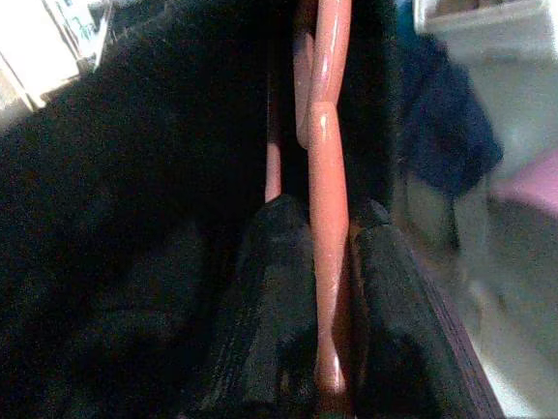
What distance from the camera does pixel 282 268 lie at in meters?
0.07

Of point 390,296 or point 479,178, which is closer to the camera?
point 390,296

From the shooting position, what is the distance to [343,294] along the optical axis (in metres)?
0.07

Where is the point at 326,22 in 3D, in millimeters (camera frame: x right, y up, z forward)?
(10, 41, 84)

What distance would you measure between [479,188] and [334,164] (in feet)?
2.71

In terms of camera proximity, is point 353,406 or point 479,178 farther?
point 479,178

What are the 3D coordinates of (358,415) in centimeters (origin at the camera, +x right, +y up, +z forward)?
(1.3, -3.3, 6.3)

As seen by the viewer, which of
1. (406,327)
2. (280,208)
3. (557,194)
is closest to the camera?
(406,327)

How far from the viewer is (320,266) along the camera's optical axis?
72mm

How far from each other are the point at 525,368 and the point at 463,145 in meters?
0.55

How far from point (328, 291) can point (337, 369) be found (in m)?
0.01

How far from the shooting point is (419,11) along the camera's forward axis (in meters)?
1.01

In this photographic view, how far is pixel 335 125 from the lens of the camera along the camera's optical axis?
8.5cm

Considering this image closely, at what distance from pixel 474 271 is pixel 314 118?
1.06 metres

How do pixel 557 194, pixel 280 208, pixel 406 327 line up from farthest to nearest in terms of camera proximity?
pixel 557 194, pixel 280 208, pixel 406 327

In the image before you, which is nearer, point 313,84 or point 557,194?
point 313,84

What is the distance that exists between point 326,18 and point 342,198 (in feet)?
0.13

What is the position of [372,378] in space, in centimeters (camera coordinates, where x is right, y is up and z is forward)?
(1.4, -2.6, 6.0)

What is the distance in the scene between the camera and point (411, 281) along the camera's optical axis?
0.206 ft

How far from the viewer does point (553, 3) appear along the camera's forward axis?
2.565 ft

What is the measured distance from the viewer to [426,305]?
60 mm

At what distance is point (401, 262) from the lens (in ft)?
0.22
